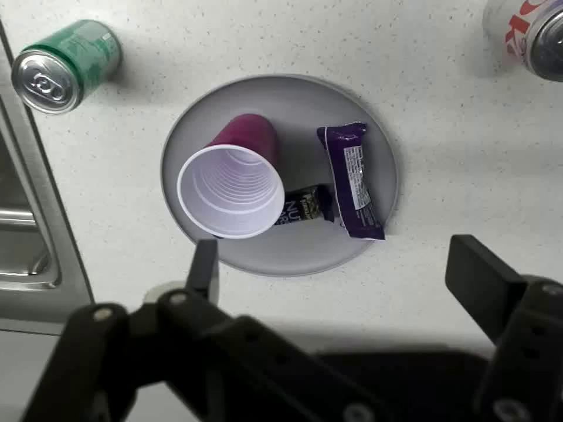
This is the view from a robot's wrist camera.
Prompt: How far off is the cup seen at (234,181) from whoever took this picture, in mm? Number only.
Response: 441

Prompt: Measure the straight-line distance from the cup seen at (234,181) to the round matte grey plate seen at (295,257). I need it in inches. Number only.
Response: 6.2

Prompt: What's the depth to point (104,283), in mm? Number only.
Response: 613

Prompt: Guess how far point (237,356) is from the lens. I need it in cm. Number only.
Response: 8.5

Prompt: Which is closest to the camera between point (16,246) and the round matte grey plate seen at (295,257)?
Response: round matte grey plate seen at (295,257)

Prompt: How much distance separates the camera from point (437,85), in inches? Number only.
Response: 16.5

